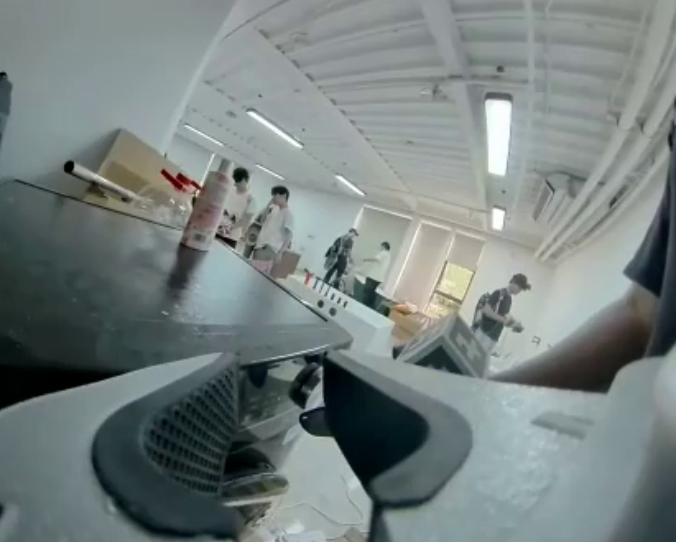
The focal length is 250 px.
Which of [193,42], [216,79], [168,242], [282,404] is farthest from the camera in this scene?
[216,79]

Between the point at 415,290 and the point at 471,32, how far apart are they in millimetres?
4153

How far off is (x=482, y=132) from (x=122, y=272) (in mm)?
3048

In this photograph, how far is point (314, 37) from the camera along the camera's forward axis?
1.673 meters

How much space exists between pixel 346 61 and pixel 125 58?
1.963m

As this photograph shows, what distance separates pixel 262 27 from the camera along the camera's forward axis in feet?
5.306

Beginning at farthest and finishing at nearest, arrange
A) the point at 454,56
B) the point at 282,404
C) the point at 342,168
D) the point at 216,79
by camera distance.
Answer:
1. the point at 342,168
2. the point at 216,79
3. the point at 454,56
4. the point at 282,404

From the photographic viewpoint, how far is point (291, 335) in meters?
0.331

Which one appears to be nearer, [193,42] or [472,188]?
[193,42]

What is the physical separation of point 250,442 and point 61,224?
0.424 m

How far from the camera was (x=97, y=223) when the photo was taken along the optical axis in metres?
0.326

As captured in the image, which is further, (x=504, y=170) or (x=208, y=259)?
(x=504, y=170)

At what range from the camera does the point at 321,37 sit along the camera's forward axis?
166.4cm

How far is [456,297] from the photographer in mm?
4605

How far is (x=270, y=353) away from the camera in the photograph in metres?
0.261

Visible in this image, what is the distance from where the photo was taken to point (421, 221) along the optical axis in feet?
16.095

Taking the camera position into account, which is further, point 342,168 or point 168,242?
point 342,168

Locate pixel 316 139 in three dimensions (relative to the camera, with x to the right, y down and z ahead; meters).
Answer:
(-0.333, -2.441, 4.232)

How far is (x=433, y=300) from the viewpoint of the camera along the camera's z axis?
4.738m

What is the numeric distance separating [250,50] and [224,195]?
8.573 feet

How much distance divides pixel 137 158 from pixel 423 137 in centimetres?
320.8

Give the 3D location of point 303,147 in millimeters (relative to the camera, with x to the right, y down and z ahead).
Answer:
(-595, -2325, 4308)

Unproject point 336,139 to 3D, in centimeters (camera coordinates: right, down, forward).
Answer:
(3.4, -224.5, 393.5)
